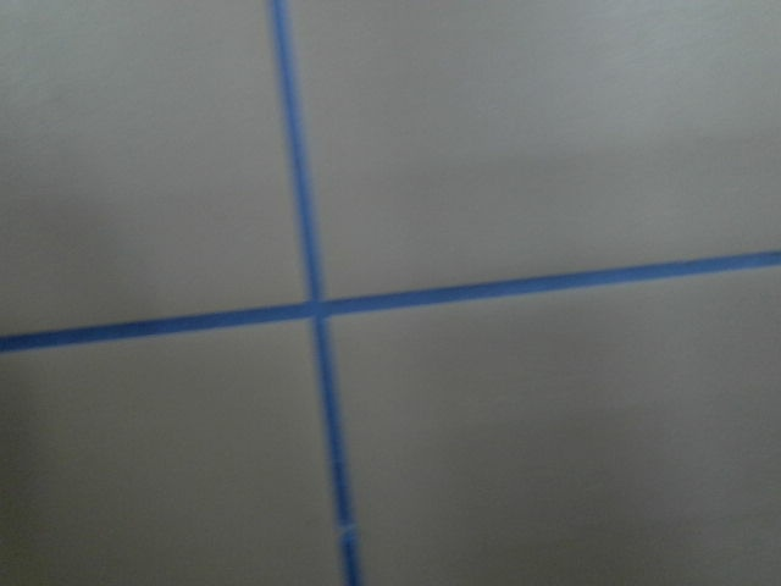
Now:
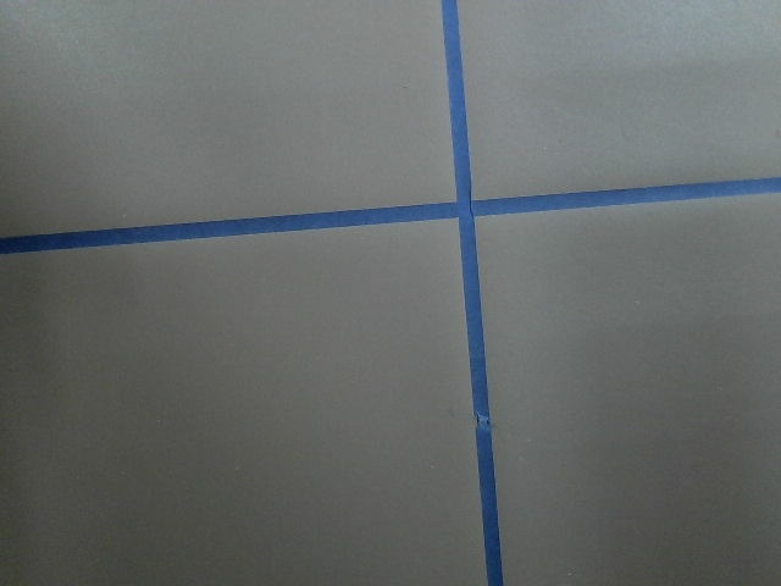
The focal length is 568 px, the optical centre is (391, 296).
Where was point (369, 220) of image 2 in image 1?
[218, 325]
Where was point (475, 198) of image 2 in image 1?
[326, 297]
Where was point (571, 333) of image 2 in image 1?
[433, 432]
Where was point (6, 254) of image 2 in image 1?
out of view
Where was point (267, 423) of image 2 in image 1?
[117, 542]
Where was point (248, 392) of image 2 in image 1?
[96, 511]
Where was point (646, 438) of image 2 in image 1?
[516, 538]
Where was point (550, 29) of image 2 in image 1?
[396, 128]
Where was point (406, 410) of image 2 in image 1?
[264, 522]
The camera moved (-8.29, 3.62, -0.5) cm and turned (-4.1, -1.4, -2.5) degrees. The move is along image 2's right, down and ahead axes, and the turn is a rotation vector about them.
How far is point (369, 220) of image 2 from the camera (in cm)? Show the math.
Same point in image 1: (218, 325)
Lens distortion: small
Without the rotation = (218, 325) rotated by (4.1, 1.4, 2.5) degrees = (233, 277)
Parallax in x = 233 - 369 = -136 px
Pixels from centre = 233 - 391 = -158 px
Depth = (focal length * move right - pixels from centre * move ahead) / parallax = (568 * (-8.29) - (-158) * (-0.5)) / (-136) = (-4708.72 - 79) / (-136) = -4787.72 / (-136) = 35.2 cm
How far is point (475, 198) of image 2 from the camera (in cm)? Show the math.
Same point in image 1: (326, 297)
Lens distortion: small
Without the rotation = (326, 297) rotated by (4.1, 1.4, 2.5) degrees = (341, 254)
Parallax in x = 341 - 475 = -134 px
Pixels from centre = 341 - 391 = -50 px
Depth = (focal length * move right - pixels from centre * move ahead) / parallax = (568 * (-8.29) - (-50) * (-0.5)) / (-134) = (-4708.72 - 25) / (-134) = -4733.72 / (-134) = 35.3 cm
